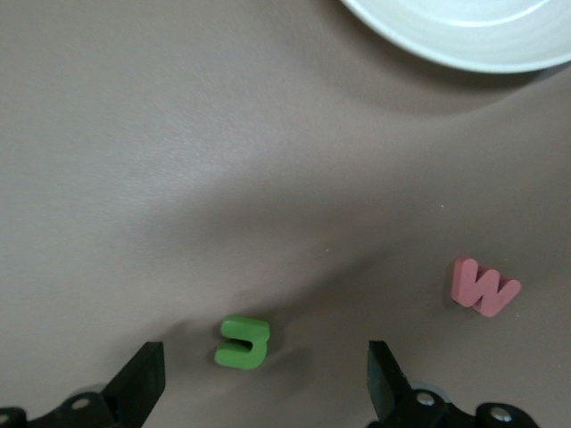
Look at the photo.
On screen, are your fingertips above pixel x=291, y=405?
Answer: Yes.
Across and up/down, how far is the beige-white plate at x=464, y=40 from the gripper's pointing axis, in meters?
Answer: You'd move 0.09 m to the right and 0.15 m up.
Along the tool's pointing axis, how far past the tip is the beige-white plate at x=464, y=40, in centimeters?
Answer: The beige-white plate at x=464, y=40: 1 cm.
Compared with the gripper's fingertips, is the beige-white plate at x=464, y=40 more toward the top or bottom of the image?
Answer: The beige-white plate at x=464, y=40 is closer to the top edge than the gripper's fingertips.
